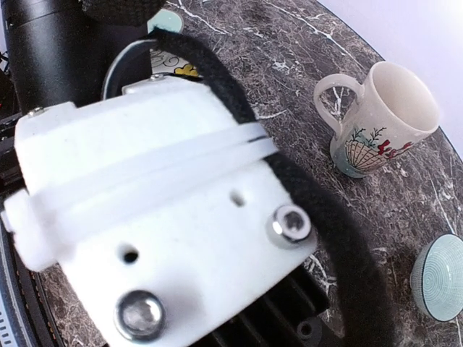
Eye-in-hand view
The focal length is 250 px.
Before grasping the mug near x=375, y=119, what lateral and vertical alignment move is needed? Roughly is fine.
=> 14 cm right and 5 cm up
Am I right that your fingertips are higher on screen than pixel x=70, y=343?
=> yes
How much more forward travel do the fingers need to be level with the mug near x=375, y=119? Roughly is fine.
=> 15 cm
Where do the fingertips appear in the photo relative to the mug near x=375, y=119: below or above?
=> below
